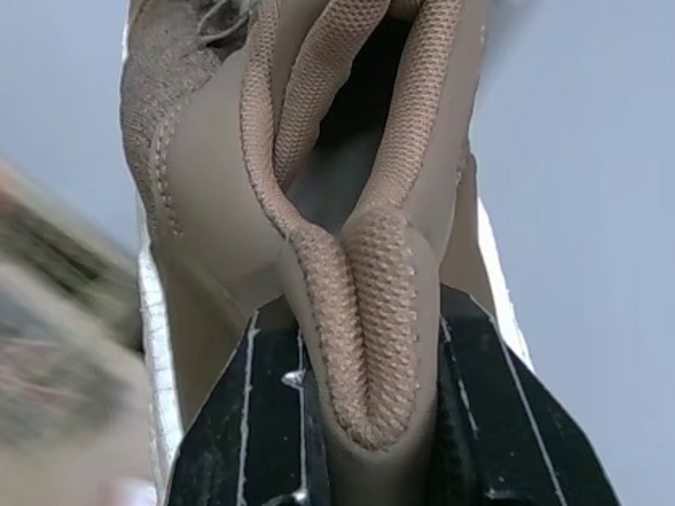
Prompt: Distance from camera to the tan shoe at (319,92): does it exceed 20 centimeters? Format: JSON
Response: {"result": false}

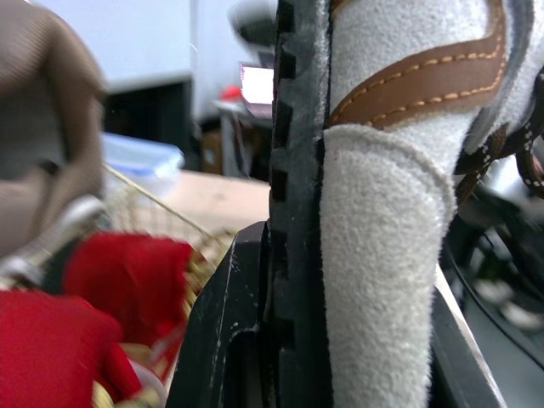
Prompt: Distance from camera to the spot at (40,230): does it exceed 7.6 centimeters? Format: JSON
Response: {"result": true}

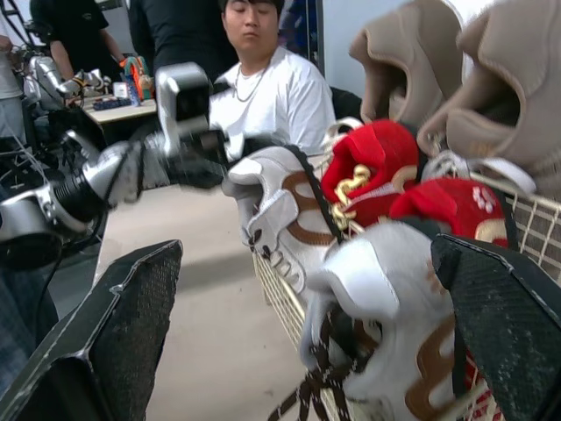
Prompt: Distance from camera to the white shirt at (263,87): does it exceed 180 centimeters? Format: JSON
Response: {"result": false}

